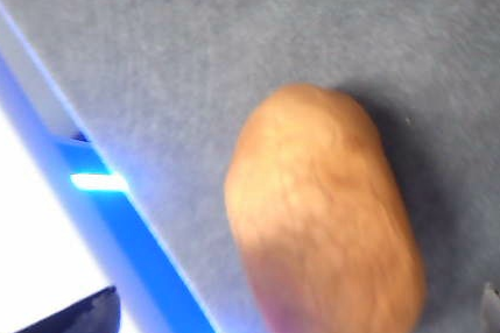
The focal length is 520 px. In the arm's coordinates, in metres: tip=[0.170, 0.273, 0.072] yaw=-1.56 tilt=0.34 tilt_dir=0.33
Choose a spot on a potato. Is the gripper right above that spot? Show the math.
Potato: pixel (322, 231)
Spot straight below the gripper: (319, 284)
Offset right in the picture ≈ 0.000 m
Offset up in the picture ≈ 0.016 m
Picture right, in the arm's axes = (cos(yaw), sin(yaw)) = (cos(-1.56), sin(-1.56)) = (0.011, -1.000)
Picture up, in the arm's axes = (-sin(yaw), cos(yaw)) = (1.000, 0.011)
Move = offset right · picture right + offset up · picture up = 0.000 · (0.011, -1.000) + 0.016 · (1.000, 0.011) = (0.016, 0.000) m
Goal = tip + move = (0.170, 0.273) + (0.016, 0.000) = (0.186, 0.273) m
Length of the move = √(0.016² + 0.000²) = 0.016 m
Lined up (within 0.02 m)? 0.016 < 0.02, so yes
